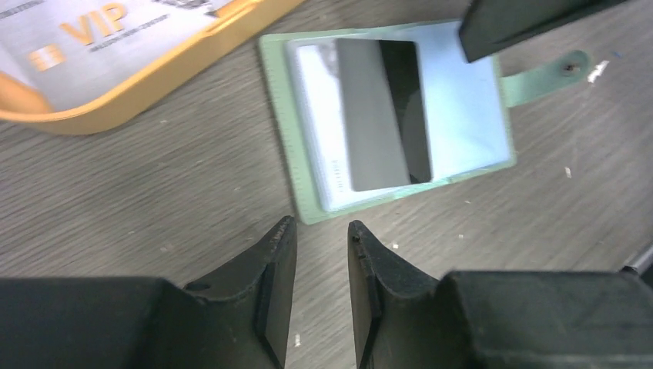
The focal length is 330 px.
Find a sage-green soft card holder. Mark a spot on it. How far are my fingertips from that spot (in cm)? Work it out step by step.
Where the fingertips would meet: pixel (320, 226), depth ≈ 14.9 cm
Sage-green soft card holder: pixel (517, 88), depth ≈ 23.2 cm
Ahead = object depth - fingertip depth = 23.2 - 14.9 = 8.3 cm
Right of the fingertips ≈ 13.7 cm
Down from the fingertips ≈ -8.7 cm
Straight-line distance = √(ahead² + right² + down²) = √(8.3² + 13.7² + (-8.7)²) = 18.2 cm
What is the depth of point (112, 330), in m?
0.031
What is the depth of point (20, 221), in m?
0.145
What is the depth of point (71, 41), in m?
0.145
